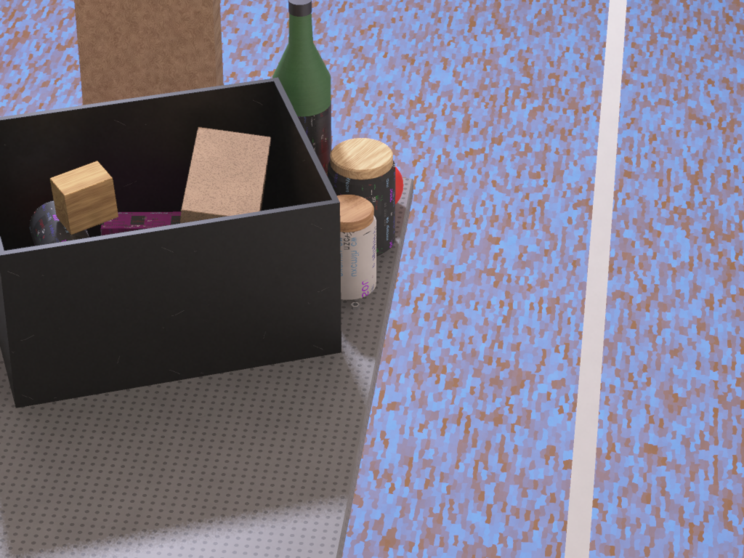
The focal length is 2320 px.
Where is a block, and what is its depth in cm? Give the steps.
Position in the image: (84, 197)
Endpoints: (55, 208), (113, 187)
Size in pixels = √((113 - 55)² + (208 - 187)²) = 62 px
Real size ≈ 7.6 cm
Distance = focal length × real size / size in pixels = 2320 × 7.6 / 62 = 284.4 cm
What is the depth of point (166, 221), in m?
2.906
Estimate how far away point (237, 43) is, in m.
5.327
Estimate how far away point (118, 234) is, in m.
2.655
